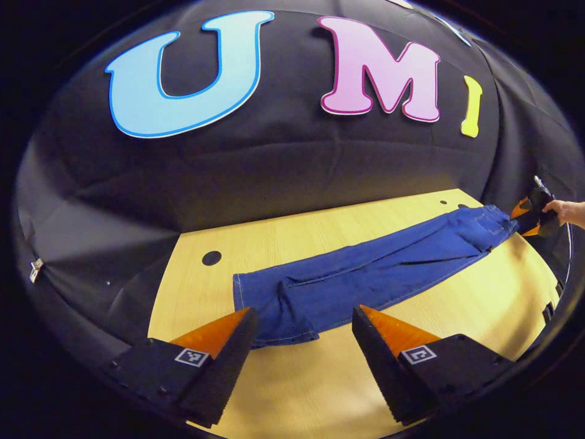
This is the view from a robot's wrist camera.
In this image, which is closer: pixel (343,144) or pixel (289,210)?
pixel (343,144)

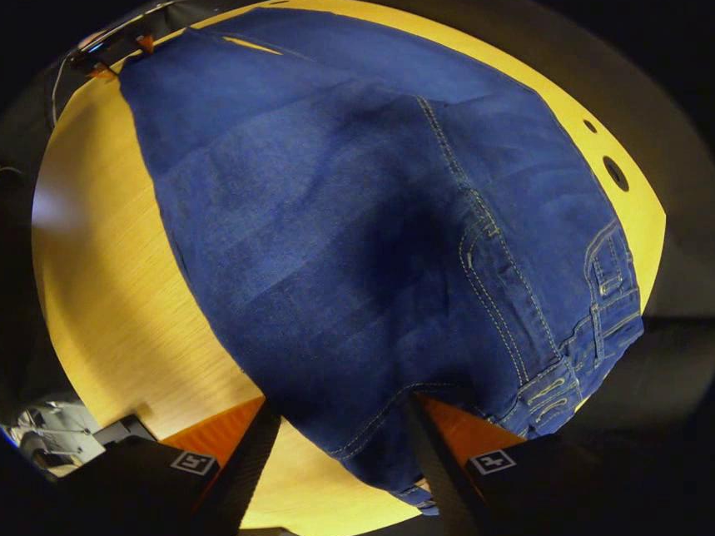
In this image, which is closer: pixel (246,258) or pixel (413,115)?
pixel (246,258)

